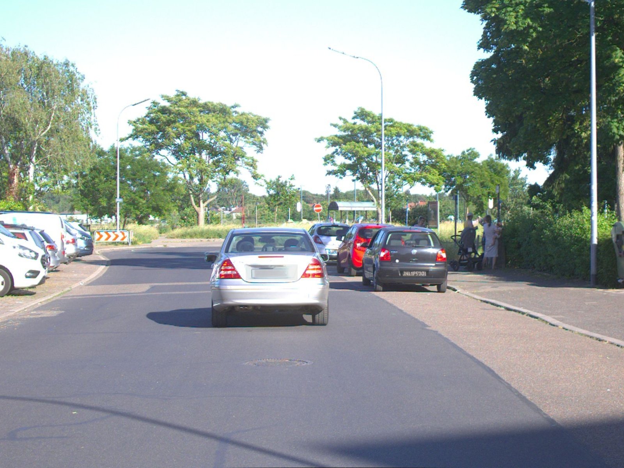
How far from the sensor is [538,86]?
34449mm

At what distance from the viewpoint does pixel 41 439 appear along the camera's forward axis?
9362 mm

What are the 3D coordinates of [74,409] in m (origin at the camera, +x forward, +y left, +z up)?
(10.90, 1.93, -1.42)

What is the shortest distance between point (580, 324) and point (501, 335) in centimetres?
328

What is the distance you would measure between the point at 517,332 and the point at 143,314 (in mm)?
6664

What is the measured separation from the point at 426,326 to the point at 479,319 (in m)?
1.98

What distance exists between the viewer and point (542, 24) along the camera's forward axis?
3083 cm

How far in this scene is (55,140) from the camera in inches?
3122

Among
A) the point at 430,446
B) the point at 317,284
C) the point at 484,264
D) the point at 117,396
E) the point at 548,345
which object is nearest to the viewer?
the point at 430,446

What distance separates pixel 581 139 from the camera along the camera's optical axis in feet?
131

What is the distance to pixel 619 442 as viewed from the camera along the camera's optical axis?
9255 millimetres

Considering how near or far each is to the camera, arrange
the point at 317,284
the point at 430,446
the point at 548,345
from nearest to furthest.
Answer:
1. the point at 430,446
2. the point at 548,345
3. the point at 317,284

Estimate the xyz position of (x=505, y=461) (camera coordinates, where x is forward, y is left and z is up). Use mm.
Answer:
(8480, -1230, -1439)

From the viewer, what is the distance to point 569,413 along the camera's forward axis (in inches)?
419

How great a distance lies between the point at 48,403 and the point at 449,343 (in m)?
6.80

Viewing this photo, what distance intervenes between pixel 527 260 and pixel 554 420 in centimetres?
2903

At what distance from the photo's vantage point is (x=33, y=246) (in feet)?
95.3

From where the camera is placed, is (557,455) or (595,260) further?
(595,260)

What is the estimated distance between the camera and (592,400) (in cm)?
1141

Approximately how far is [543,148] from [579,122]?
3.88m

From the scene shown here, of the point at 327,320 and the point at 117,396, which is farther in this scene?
the point at 327,320

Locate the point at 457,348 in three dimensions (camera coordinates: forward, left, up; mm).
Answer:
(16190, -1768, -1375)

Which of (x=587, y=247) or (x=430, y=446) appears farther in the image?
(x=587, y=247)
